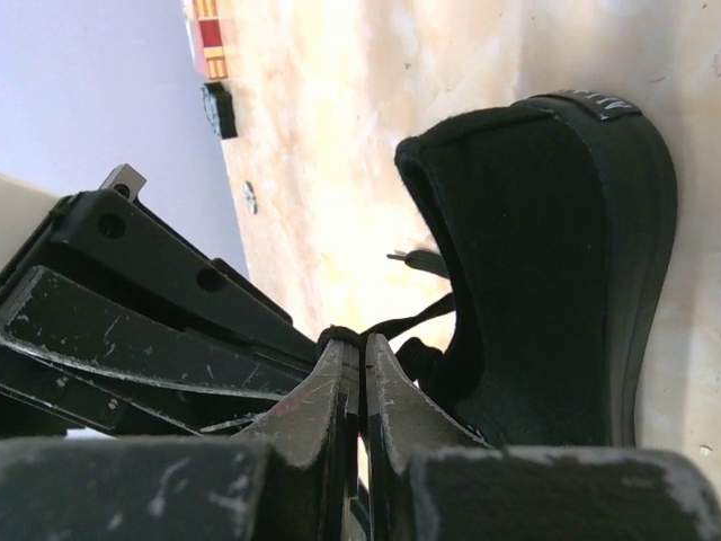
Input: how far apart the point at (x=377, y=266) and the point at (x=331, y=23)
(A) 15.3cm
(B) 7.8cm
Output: A
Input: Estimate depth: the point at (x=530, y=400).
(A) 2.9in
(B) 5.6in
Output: B
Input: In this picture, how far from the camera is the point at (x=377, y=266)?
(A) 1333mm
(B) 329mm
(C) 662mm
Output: B
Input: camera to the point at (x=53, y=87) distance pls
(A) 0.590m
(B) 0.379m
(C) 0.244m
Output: A
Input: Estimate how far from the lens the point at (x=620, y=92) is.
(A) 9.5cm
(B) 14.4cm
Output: B
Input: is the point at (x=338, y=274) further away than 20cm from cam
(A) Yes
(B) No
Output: A
